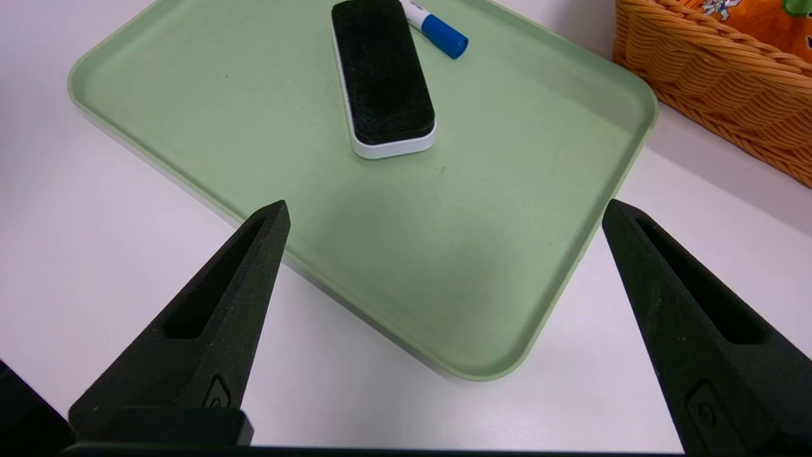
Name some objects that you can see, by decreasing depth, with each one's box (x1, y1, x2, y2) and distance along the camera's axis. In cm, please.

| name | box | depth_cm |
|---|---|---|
| blue marker | [400, 0, 468, 59] | 32.1 |
| green tray | [69, 0, 657, 380] | 27.2 |
| orange wicker basket | [613, 0, 812, 187] | 26.1 |

